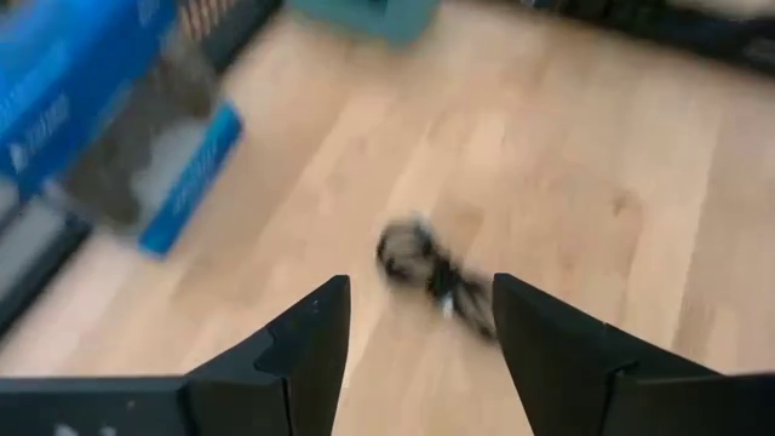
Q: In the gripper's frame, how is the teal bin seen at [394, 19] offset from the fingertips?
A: left by 0.8 centimeters, then up by 11.9 centimeters, then forward by 39.3 centimeters
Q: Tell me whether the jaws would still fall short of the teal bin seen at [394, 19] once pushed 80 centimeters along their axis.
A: nope
